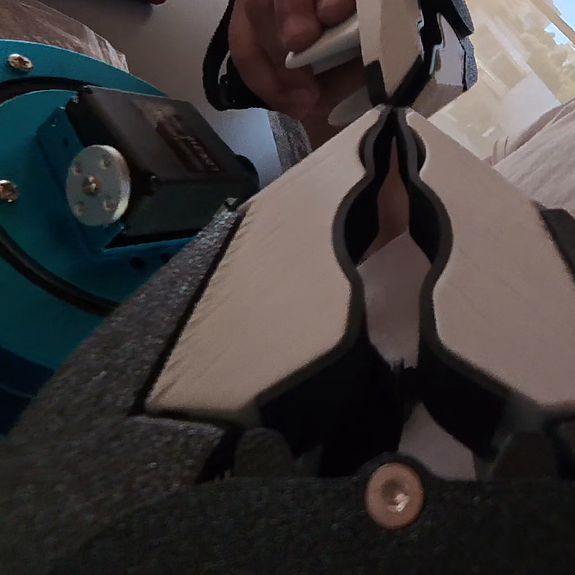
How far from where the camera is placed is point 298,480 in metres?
0.06

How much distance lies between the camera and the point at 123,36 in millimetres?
349

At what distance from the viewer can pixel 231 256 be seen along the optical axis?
0.295 ft

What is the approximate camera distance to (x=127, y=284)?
0.495ft

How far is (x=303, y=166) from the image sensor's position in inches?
4.16

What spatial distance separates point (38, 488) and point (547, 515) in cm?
5.3

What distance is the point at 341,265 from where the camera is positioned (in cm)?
8.5

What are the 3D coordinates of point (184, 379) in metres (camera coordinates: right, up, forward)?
(-0.012, -0.010, 0.076)

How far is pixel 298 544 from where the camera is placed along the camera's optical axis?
5.6 centimetres

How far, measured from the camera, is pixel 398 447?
291 mm

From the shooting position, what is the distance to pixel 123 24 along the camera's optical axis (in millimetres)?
358

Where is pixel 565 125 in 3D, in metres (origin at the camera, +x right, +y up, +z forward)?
(0.198, 0.113, 0.323)

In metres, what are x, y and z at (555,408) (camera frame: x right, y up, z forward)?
(0.033, -0.014, 0.063)
